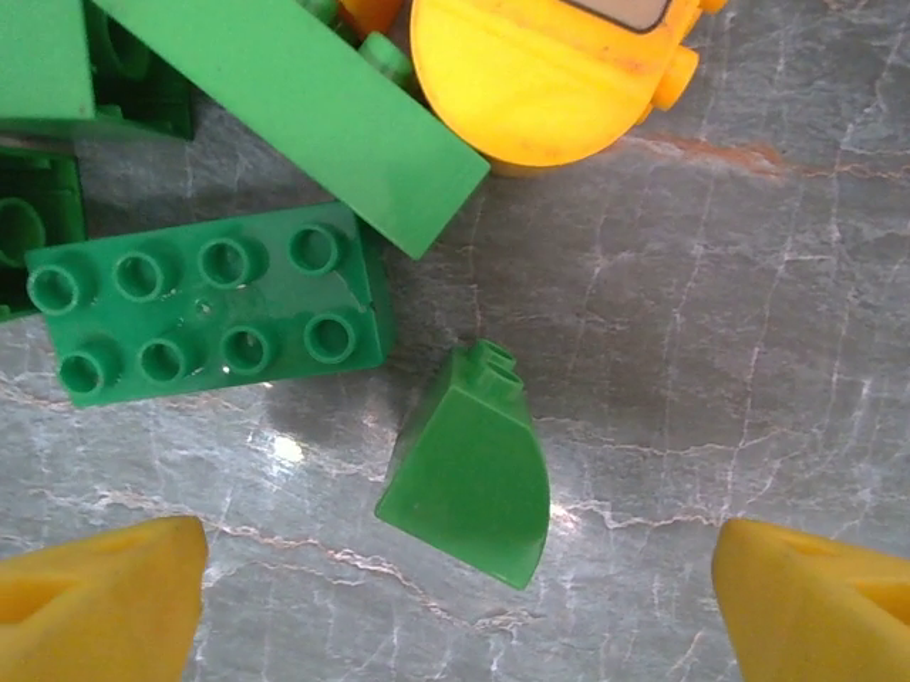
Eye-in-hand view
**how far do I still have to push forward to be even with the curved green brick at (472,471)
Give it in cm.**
0.8cm

